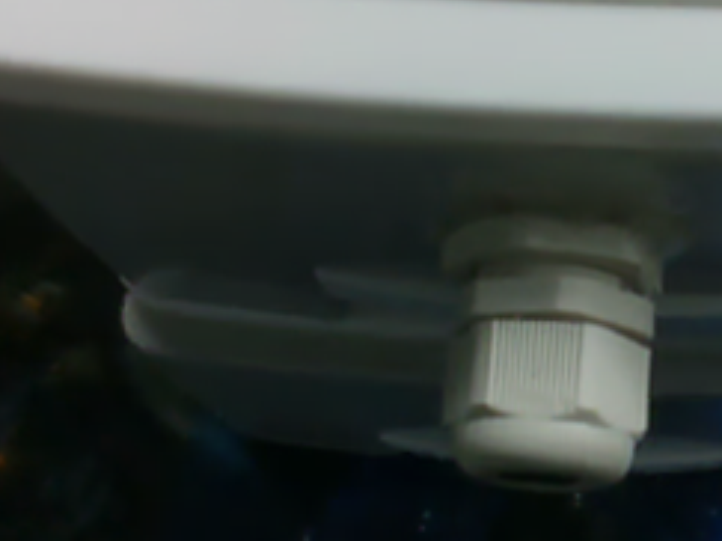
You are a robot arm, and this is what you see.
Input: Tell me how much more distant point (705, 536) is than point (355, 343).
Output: 0.11 m.
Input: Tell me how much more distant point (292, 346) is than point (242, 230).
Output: 0.03 m.
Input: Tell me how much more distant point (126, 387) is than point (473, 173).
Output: 0.21 m.
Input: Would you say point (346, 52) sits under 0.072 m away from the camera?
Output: No.
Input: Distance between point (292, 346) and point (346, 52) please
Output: 0.07 m.
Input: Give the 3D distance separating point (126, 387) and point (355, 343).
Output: 0.16 m.
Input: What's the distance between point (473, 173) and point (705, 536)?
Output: 0.20 m.
